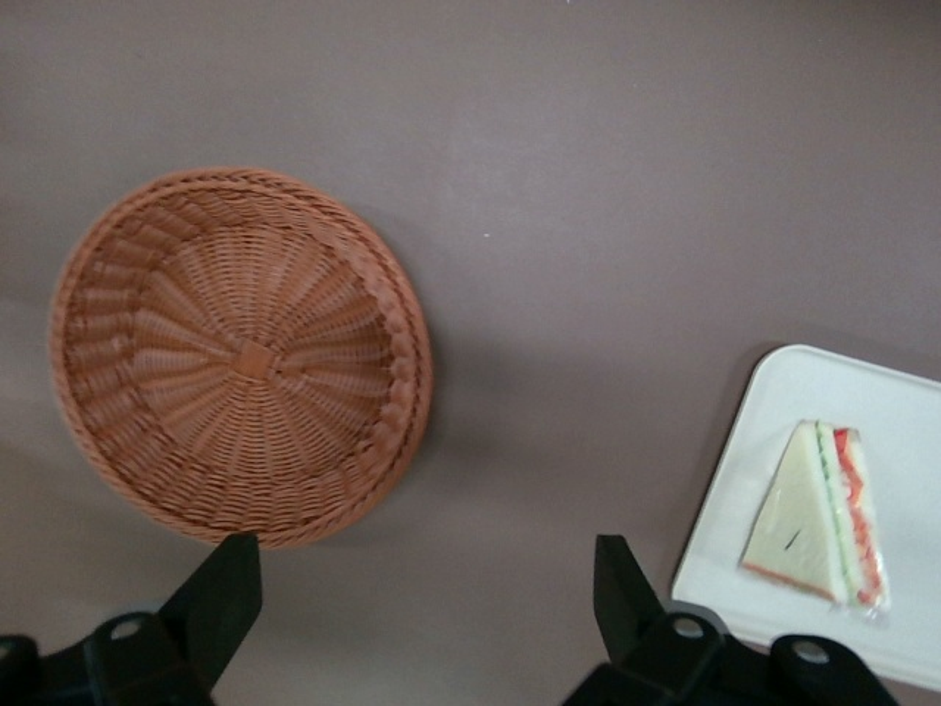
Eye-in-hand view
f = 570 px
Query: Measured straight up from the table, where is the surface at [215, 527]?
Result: 4.6 centimetres
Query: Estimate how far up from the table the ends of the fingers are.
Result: 31.7 centimetres
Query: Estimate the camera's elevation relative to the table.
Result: 46.8 centimetres
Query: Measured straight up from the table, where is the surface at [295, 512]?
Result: 3.6 centimetres
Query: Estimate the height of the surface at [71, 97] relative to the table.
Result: 0.0 centimetres
